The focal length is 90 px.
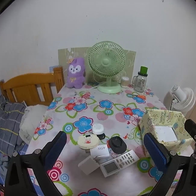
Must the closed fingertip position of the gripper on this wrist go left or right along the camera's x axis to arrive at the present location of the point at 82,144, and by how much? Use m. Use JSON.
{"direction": "left", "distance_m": 0.058}

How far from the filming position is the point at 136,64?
66.1cm

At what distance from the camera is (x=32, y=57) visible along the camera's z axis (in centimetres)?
60.3

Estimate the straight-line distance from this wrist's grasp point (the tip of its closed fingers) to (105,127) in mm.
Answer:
245

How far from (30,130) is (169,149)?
0.66 metres

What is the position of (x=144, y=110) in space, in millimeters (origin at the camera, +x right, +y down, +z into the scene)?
(246, 67, 447)

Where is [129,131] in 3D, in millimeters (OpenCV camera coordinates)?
(127, 134, 337)

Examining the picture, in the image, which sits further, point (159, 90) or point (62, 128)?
point (159, 90)

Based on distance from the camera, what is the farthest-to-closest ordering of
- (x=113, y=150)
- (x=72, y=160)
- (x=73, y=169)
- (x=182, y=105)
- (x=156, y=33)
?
1. (x=182, y=105)
2. (x=156, y=33)
3. (x=113, y=150)
4. (x=72, y=160)
5. (x=73, y=169)

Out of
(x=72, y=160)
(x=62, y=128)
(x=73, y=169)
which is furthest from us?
(x=62, y=128)

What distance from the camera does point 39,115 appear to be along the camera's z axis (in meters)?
0.49

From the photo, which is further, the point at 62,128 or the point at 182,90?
the point at 182,90

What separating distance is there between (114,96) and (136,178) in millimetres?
465

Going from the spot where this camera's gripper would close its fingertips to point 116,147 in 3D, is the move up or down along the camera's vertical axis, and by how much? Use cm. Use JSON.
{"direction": "down", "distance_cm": 11.9}

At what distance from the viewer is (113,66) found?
1.538 feet

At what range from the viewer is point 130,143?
28.9 cm

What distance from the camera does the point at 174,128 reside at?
0.973ft

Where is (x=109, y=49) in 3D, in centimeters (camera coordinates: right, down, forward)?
(5.4, -24.9, 42.8)

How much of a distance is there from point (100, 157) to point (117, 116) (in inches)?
8.59

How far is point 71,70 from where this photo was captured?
61.2 centimetres

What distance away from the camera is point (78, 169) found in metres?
0.21

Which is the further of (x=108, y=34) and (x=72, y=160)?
(x=108, y=34)

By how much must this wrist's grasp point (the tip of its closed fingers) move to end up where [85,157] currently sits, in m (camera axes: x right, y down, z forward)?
(-0.052, 0.141, 0.121)

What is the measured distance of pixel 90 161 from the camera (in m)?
0.21

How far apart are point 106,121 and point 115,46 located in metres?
0.37

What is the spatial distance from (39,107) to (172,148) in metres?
0.74

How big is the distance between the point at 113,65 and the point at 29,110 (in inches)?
25.57
